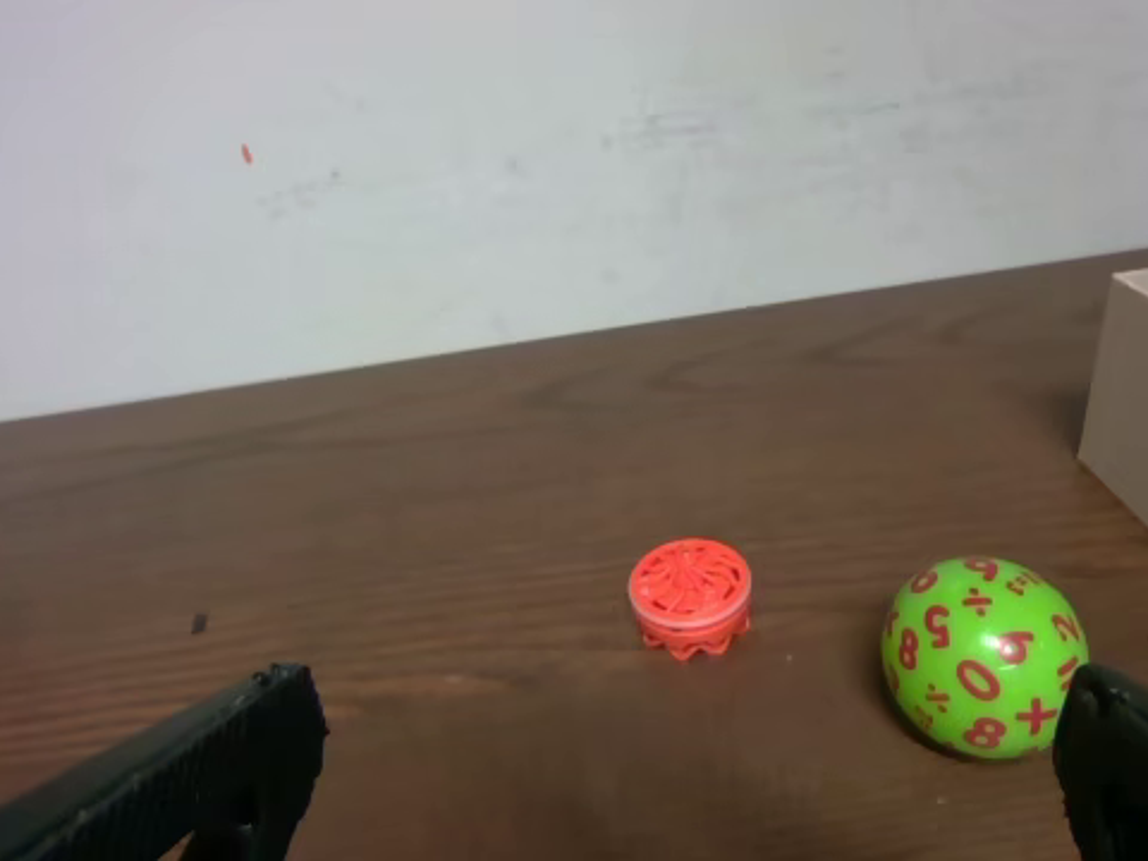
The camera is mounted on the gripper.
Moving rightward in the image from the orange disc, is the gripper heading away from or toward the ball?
Toward.

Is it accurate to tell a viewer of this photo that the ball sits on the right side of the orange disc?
Yes.

